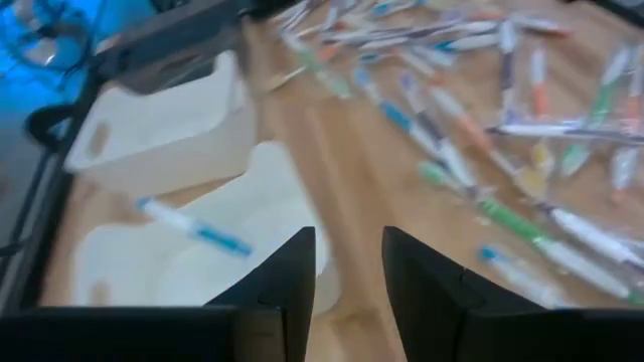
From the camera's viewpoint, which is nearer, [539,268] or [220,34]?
[539,268]

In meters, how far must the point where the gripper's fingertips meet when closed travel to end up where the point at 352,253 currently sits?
0.188

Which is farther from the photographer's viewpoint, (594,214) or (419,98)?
(419,98)

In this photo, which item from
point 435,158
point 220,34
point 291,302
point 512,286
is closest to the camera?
point 291,302

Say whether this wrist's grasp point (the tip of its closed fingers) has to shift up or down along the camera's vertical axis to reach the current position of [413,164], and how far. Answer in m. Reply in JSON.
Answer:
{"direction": "up", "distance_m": 0.039}

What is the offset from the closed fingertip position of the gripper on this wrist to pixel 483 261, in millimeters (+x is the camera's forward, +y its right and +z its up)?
(148, 116, -43)

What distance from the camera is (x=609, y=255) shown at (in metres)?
0.220

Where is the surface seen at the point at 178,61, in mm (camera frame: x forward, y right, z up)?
(577, -259, 218)

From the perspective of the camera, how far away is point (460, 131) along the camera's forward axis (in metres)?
0.332

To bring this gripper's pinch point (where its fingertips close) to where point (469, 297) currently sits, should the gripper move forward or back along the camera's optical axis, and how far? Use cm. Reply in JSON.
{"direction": "back", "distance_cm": 4.8}

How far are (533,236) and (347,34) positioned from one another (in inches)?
12.74

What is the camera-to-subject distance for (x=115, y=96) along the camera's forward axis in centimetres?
42.2

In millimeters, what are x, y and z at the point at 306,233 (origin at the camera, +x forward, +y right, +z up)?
(98, -5, -15)

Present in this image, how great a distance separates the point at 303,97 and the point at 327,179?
14.5 cm

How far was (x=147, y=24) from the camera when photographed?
0.623m

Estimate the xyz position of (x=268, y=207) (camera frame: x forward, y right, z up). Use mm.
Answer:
(339, -58, -25)

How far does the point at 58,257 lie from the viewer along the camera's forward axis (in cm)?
38.8

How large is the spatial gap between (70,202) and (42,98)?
120.89 inches

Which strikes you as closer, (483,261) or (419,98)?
(483,261)

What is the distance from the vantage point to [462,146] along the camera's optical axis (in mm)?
322

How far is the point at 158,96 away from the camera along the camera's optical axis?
0.435m

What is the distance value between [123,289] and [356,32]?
1.300 feet

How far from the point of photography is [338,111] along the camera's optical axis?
401 millimetres

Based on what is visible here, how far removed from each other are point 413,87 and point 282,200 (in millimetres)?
200

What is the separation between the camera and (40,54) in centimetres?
254.4

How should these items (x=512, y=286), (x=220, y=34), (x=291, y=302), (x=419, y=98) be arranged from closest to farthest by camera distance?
(x=291, y=302) → (x=512, y=286) → (x=419, y=98) → (x=220, y=34)

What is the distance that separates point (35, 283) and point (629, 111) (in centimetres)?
63.6
